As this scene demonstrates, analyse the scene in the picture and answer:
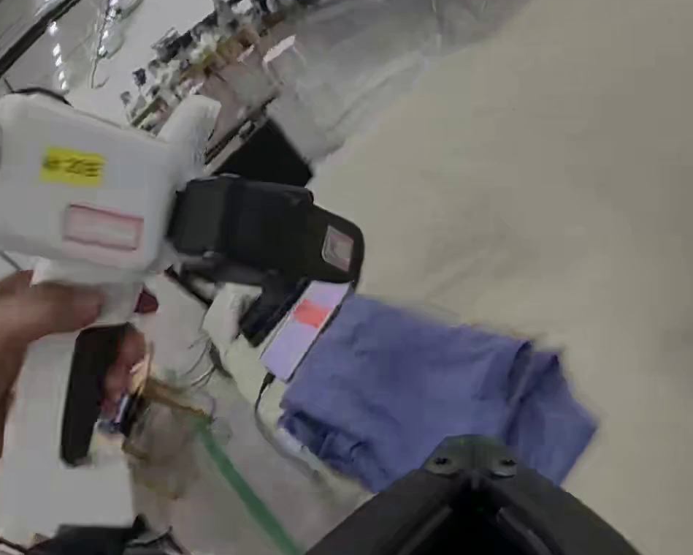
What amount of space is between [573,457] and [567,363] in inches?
3.51

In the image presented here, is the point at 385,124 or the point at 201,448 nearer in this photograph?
the point at 385,124

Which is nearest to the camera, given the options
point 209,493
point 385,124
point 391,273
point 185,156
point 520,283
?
point 185,156

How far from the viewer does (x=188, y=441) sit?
1.43 meters

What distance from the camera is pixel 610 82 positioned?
1.686 ft

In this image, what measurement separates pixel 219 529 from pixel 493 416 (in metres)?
1.15

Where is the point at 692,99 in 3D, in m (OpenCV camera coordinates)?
(0.464, -0.255, 0.396)

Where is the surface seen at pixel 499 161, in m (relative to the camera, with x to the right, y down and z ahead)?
(0.214, -0.167, 0.550)

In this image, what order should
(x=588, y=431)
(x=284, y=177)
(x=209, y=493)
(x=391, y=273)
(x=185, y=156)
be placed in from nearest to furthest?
(x=185, y=156) < (x=588, y=431) < (x=391, y=273) < (x=209, y=493) < (x=284, y=177)

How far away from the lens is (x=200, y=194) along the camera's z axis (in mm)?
211

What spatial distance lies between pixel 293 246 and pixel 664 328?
31.8 centimetres

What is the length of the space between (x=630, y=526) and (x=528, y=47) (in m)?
0.86

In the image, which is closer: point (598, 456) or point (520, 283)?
point (598, 456)

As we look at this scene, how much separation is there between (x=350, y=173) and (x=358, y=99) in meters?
1.98

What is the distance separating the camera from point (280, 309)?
0.63 m

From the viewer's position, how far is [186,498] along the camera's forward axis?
127.2 centimetres

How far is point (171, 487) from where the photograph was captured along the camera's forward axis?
4.408 feet

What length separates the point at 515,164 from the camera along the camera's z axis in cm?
52.8

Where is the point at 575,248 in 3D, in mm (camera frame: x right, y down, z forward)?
(242, -30, 394)

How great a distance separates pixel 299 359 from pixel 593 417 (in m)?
0.36

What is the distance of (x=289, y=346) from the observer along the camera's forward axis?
0.57 metres

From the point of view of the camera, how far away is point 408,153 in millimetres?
704

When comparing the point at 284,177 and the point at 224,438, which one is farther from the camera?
the point at 284,177
